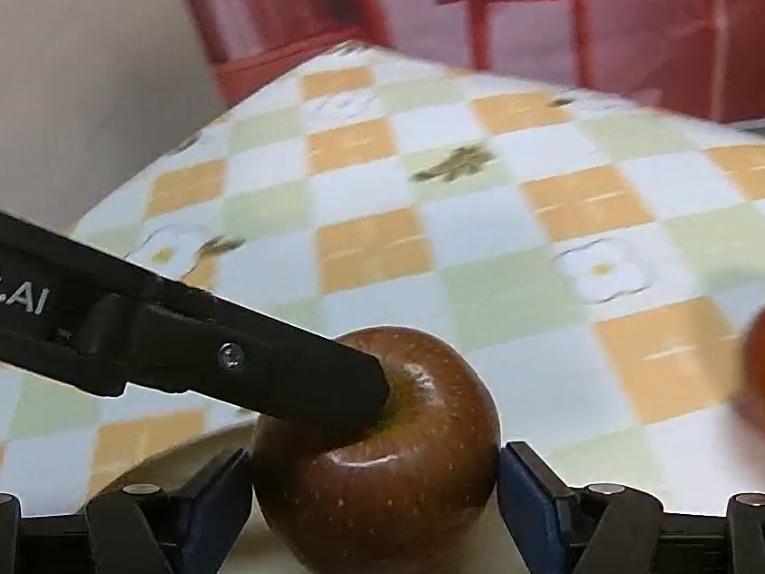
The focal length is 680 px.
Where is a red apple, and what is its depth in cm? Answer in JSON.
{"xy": [372, 509], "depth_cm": 12.0}
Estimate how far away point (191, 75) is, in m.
1.057
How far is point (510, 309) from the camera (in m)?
0.286
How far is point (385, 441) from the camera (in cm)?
12.3
